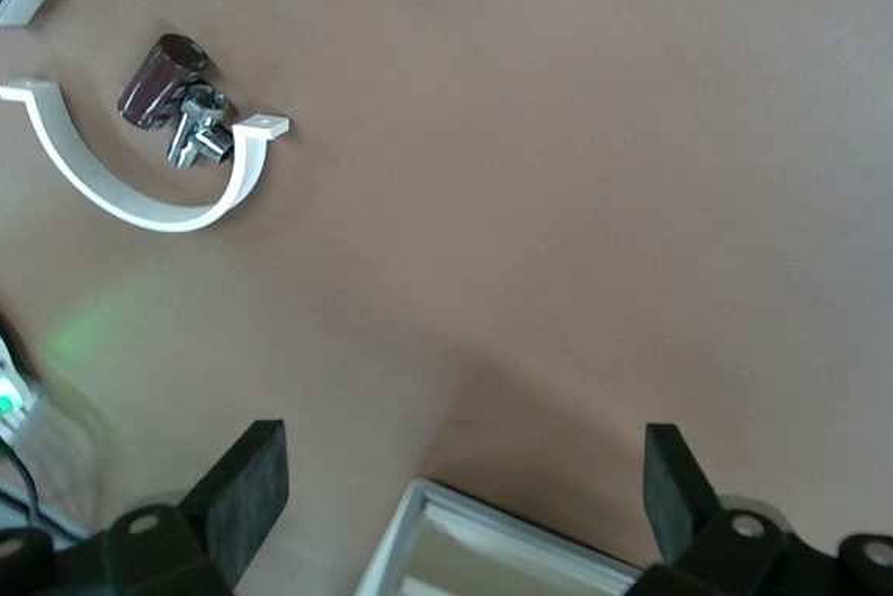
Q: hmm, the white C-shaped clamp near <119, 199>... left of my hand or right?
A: left
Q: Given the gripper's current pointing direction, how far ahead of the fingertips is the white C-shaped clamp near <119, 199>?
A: approx. 26.9 cm
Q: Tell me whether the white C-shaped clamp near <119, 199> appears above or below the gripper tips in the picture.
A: above
